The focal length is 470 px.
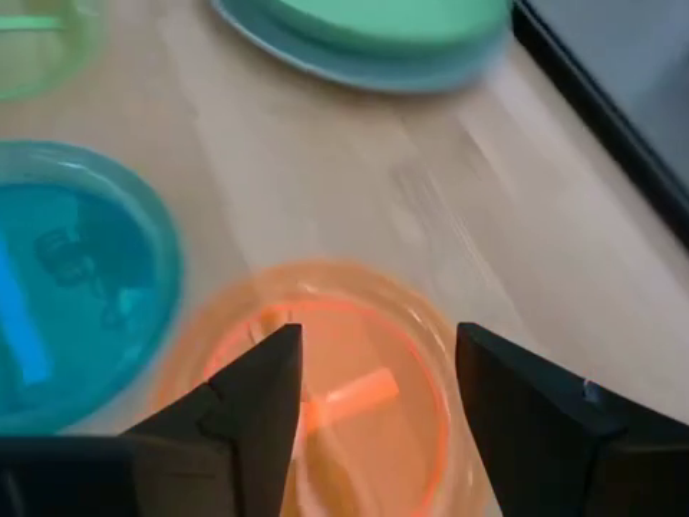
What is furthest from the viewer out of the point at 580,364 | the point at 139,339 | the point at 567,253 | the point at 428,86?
the point at 428,86

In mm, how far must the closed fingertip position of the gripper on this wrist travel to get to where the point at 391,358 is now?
139

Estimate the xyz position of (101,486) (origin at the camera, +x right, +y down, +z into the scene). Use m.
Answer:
(-0.019, 0.018, 0.035)

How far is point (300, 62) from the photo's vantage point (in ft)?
1.04

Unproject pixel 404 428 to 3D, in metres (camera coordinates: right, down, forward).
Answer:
(0.029, 0.083, 0.227)

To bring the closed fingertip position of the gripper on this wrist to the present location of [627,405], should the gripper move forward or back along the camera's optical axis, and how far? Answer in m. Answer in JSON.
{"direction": "back", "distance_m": 0.042}

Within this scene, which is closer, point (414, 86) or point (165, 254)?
point (165, 254)

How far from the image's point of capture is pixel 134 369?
20.7cm

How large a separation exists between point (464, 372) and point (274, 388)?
4.5 centimetres

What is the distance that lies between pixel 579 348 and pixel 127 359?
0.25 meters

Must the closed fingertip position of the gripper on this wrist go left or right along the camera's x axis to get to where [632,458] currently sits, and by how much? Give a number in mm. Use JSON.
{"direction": "right", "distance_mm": 25}

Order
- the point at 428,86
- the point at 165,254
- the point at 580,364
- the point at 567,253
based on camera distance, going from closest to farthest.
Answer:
the point at 165,254
the point at 580,364
the point at 567,253
the point at 428,86

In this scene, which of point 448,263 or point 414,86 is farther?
point 414,86

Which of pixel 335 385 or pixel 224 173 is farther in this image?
pixel 224 173

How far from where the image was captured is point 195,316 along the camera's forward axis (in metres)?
0.23

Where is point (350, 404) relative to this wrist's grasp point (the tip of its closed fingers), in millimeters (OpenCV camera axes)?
(-4, 52, 118)

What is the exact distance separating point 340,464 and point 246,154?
7.33 inches

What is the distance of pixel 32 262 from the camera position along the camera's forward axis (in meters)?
0.22

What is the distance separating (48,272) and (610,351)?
0.31 meters

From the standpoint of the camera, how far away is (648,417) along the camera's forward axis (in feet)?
0.21

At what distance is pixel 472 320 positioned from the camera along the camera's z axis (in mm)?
269

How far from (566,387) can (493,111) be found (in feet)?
1.08

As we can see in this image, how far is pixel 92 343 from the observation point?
211mm

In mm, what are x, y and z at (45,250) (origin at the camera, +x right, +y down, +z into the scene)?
(-150, -4, 228)

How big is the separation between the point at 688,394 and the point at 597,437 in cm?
28.3

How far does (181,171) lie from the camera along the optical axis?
271 mm

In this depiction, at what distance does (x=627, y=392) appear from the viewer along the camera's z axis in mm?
269
